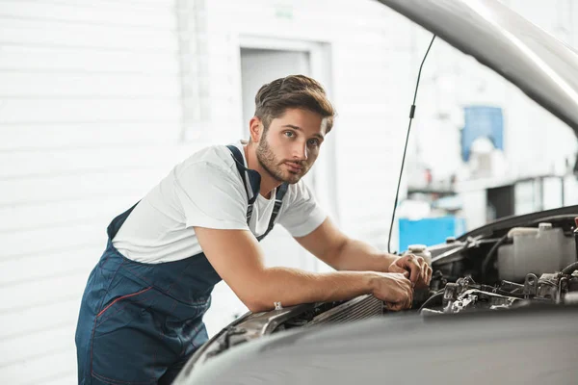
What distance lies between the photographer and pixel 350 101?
6.30 m

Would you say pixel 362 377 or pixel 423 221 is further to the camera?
pixel 423 221

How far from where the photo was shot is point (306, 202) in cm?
268

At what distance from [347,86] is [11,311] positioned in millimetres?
3980

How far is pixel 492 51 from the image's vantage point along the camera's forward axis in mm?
1567

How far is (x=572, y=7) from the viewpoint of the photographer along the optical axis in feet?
39.0

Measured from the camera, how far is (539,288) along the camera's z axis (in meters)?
2.05

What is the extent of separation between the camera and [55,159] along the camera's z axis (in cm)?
383

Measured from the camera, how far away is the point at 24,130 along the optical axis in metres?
3.67

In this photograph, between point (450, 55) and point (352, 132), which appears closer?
point (352, 132)

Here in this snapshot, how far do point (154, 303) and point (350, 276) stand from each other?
754 millimetres

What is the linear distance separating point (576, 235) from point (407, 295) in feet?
2.26

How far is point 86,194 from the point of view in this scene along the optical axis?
13.1 ft

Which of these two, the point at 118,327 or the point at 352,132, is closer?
the point at 118,327

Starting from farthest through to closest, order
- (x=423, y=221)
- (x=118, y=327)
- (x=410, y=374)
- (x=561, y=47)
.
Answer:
(x=423, y=221)
(x=118, y=327)
(x=561, y=47)
(x=410, y=374)

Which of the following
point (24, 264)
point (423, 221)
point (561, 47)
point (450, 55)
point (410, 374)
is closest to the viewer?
point (410, 374)

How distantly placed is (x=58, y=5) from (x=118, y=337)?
258 centimetres

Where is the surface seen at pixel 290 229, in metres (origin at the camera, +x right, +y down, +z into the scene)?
(0.01, 0.17, 2.75)

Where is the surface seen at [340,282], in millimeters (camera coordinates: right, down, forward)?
(171, 299, 1951)

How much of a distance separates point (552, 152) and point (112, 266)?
11.4 m

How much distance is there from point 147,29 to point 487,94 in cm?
787

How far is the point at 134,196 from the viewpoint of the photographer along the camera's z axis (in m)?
4.29

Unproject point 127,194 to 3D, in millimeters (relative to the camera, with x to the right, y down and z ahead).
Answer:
(-1166, 17, 4242)
